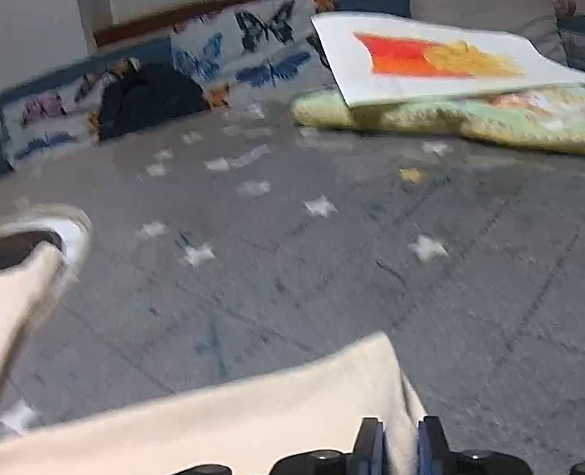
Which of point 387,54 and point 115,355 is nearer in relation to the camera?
point 115,355

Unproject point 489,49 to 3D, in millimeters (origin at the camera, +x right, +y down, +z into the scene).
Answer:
(230, -239, 589)

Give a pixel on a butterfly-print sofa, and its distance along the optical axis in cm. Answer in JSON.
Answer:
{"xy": [229, 61], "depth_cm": 183.0}

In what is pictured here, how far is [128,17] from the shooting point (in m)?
2.439

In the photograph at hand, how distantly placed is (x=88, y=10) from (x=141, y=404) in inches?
90.57

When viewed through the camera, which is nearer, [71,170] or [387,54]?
[387,54]

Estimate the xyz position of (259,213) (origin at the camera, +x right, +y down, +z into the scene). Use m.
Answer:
(-0.024, -0.017, 0.377)

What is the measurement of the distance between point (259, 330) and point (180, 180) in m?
0.255

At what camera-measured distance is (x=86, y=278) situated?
0.350 metres

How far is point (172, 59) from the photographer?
73.64 inches

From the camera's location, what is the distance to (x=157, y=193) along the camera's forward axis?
0.460m

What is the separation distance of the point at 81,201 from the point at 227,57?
57.78 inches

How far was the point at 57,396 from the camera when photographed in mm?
245

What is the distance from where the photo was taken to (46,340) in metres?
0.295

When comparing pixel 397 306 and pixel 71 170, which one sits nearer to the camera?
pixel 397 306

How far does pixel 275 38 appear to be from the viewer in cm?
181.5

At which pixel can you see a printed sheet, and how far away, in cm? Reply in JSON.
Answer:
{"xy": [455, 90], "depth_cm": 47.3}

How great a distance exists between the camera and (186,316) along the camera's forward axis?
0.282m

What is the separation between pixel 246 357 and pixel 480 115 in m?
0.298
